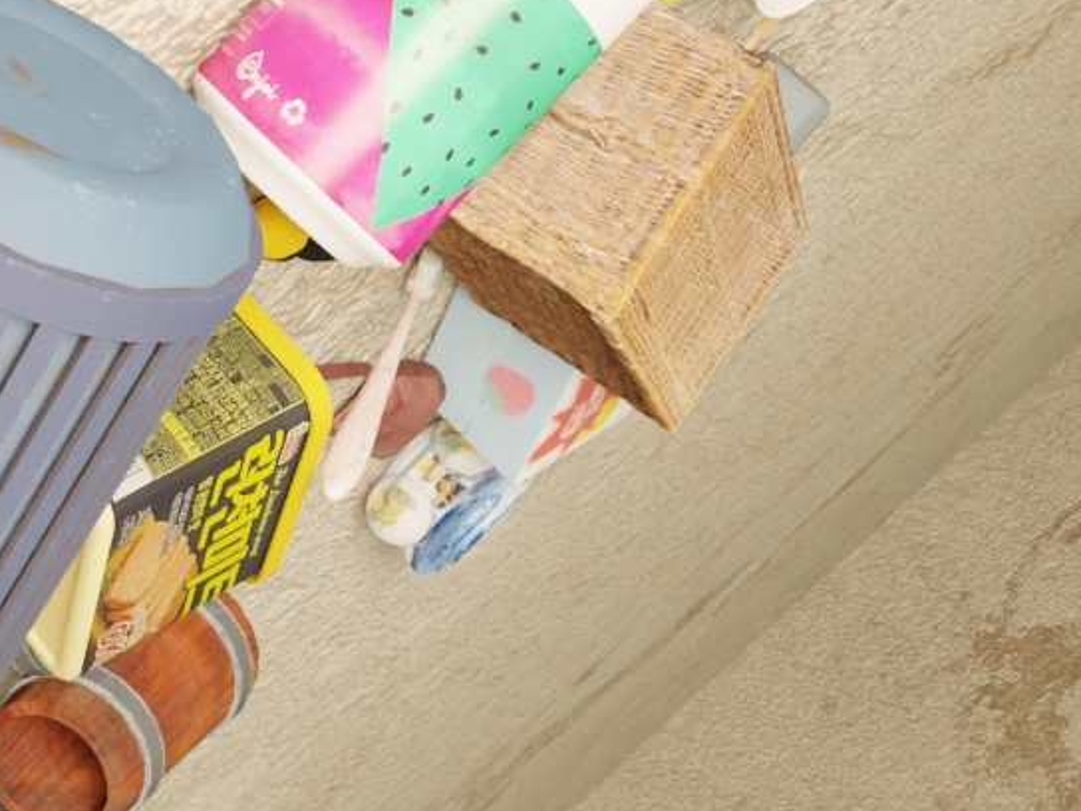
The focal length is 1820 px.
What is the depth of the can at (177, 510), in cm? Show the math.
Edges: (258, 302), (33, 674)
Physical span parallel to the image plane: about 16.4 cm
Span in the image = sqrt((258 - 33)^2 + (674 - 302)^2) = 435 px
Distance = focal length * physical span / span in the image = 1820 * 16.4 / 435 = 68.6 cm
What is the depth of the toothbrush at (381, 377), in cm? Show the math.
Edges: (430, 250), (329, 500)
Physical span parallel to the image plane: about 10.9 cm
Span in the image = sqrt((430 - 329)^2 + (500 - 250)^2) = 270 px
Distance = focal length * physical span / span in the image = 1820 * 10.9 / 270 = 73.5 cm
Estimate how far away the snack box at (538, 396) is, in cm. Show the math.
Edges: (450, 300), (621, 417)
Physical span parallel to the image plane: about 10.2 cm
Span in the image = sqrt((621 - 450)^2 + (417 - 300)^2) = 207 px
Distance = focal length * physical span / span in the image = 1820 * 10.2 / 207 = 89.7 cm
